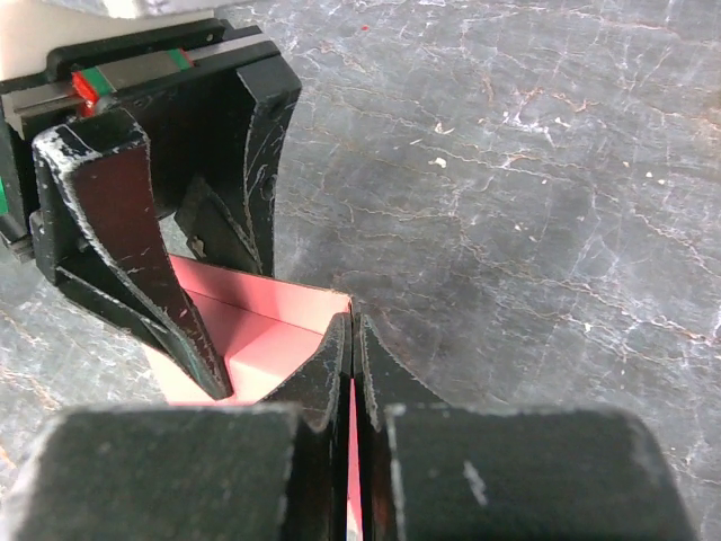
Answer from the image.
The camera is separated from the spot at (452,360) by 24.2 centimeters.
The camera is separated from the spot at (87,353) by 30.1 centimeters.
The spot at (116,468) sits 3.1 centimeters from the camera.
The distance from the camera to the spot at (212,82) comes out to 12.4 centimeters.
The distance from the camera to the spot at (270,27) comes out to 35.3 centimeters.
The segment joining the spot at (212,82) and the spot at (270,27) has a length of 27.1 centimeters.
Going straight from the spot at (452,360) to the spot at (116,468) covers 22.4 centimeters.
